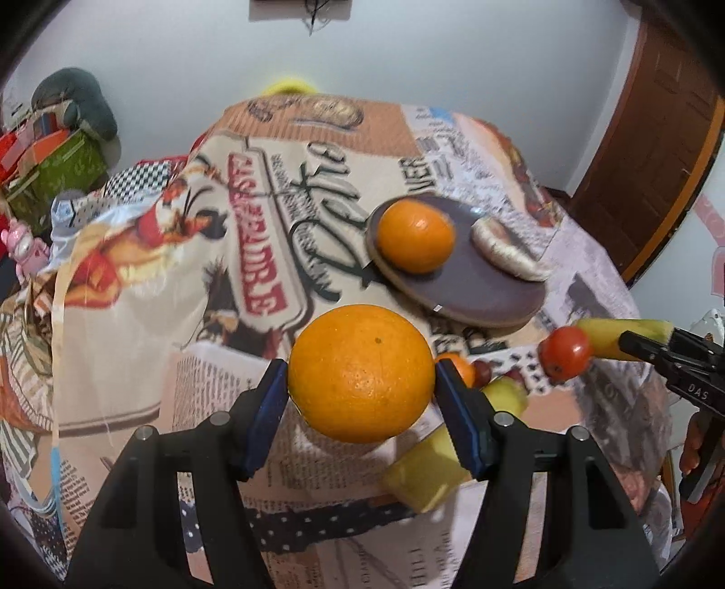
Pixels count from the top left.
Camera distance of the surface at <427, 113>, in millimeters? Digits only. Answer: 493
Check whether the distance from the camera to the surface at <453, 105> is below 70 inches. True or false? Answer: true
